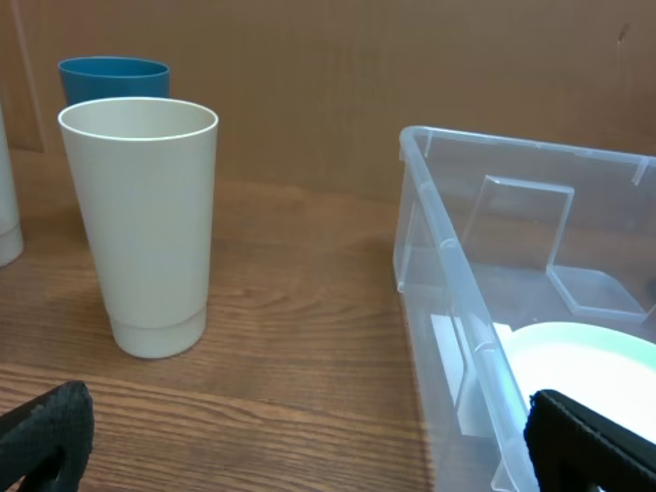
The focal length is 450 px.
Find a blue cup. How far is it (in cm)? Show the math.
Location: (130, 79)
Edges: (61, 82), (169, 74)
Apparent size = sqrt((169 - 61)**2 + (82 - 74)**2) = 108 px
Real size ~ 8.4 cm
Depth = focal length * real size / apparent size = 450 * 8.4 / 108 = 35.0 cm
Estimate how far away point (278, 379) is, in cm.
31.8
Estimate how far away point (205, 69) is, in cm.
55.2
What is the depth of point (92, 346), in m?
0.33
